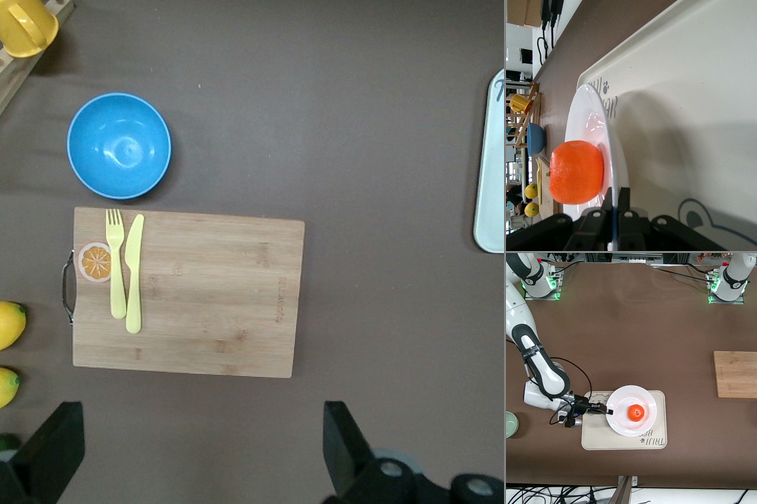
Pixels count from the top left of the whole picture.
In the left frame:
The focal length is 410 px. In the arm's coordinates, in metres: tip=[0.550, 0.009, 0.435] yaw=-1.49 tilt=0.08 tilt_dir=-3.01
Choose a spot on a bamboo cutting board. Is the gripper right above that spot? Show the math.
Bamboo cutting board: at (207, 304)
Spot straight below the gripper: (221, 251)
Error right in the picture ~ -0.023 m
Error up in the picture ~ -0.078 m
Picture right, in the arm's axes = (cos(yaw), sin(yaw)) = (cos(-1.49), sin(-1.49)) = (0.081, -0.997)
Picture up, in the arm's axes = (-sin(yaw), cos(yaw)) = (0.997, 0.081)
Move = error right * picture right + error up * picture up = -0.023 * (0.081, -0.997) + (-0.078) * (0.997, 0.081) = (-0.080, 0.017) m
Target = tip + move = (0.550, 0.009) + (-0.080, 0.017) = (0.470, 0.026) m
Distance to move = sqrt((-0.080)**2 + 0.017**2) = 0.082 m
Lined up (within 0.02 m)? 0.082 >= 0.02, so no
